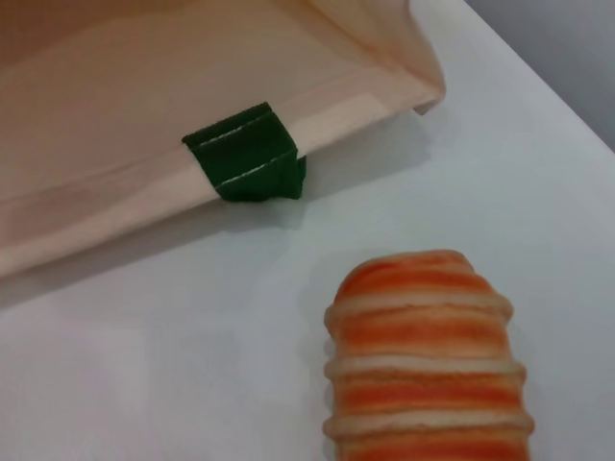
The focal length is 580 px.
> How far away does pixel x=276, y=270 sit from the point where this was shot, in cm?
21.9 cm
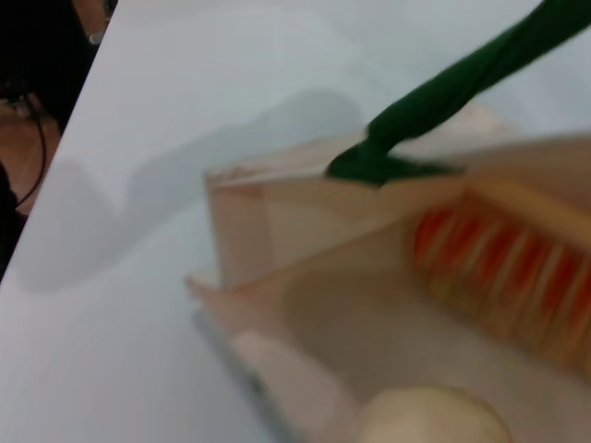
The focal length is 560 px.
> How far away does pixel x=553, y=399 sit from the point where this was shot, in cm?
28.0 cm
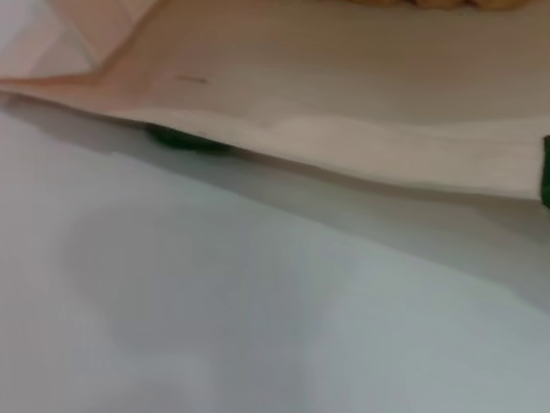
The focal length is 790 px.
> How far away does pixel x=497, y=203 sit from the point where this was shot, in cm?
29.0 cm
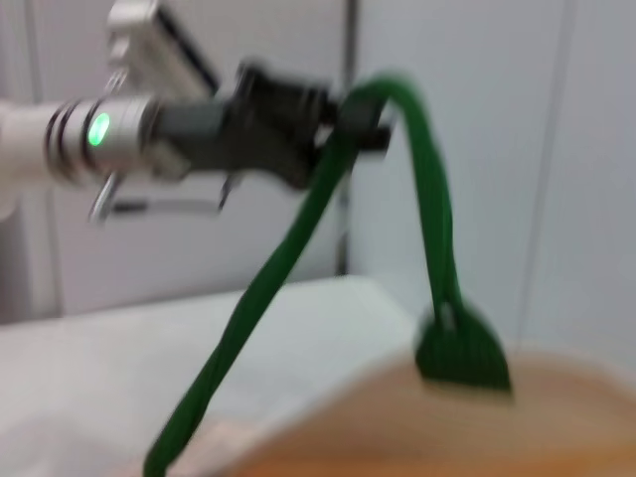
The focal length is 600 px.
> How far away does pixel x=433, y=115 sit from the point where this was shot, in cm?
67.1 cm
